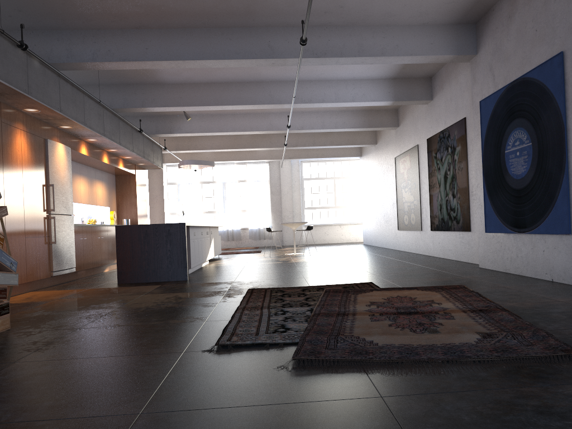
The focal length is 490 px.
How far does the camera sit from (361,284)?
6.52m

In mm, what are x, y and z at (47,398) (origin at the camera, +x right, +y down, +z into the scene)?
(-1304, 871, 2488)

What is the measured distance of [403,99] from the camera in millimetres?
10863

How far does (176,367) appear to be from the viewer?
2949 mm

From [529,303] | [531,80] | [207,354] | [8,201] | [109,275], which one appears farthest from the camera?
[109,275]

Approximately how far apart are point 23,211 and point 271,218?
14.9m

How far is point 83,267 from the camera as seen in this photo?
9561 millimetres

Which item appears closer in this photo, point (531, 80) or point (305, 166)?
point (531, 80)

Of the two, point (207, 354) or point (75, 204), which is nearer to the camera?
point (207, 354)

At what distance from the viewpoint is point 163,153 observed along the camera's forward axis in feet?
62.3

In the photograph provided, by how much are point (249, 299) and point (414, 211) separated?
7888 millimetres

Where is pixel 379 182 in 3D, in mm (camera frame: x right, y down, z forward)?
(2416, -1443, 16622)

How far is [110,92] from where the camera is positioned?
10416mm

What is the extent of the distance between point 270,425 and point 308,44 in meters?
6.87

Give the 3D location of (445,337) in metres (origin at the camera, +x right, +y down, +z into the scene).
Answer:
(0.92, 0.74, 3.27)

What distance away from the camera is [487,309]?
4211 millimetres

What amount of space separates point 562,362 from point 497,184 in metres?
5.16

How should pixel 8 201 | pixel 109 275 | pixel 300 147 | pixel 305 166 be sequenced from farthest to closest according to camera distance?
pixel 305 166 > pixel 300 147 > pixel 109 275 > pixel 8 201

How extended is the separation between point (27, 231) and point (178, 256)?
2.24 m

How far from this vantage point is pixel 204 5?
6.95 m

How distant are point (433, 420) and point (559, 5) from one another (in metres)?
5.55

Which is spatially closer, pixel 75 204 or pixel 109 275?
pixel 109 275

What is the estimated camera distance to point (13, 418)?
7.32 feet
